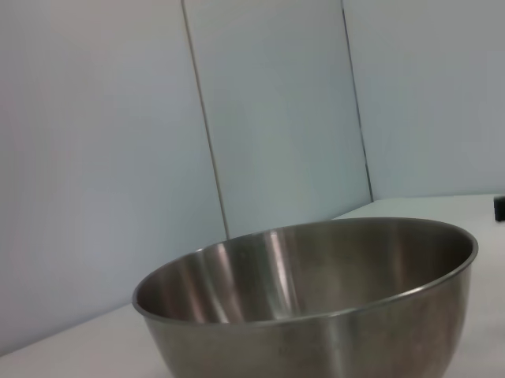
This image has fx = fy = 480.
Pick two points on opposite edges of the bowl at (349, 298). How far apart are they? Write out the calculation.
Actual span ≈ 17.8 cm
Opposite edges: (133, 298), (466, 298)
Span in the image = 466 - 133 = 333 px
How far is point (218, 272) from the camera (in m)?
0.369
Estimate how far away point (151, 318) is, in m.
0.238
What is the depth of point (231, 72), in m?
0.688
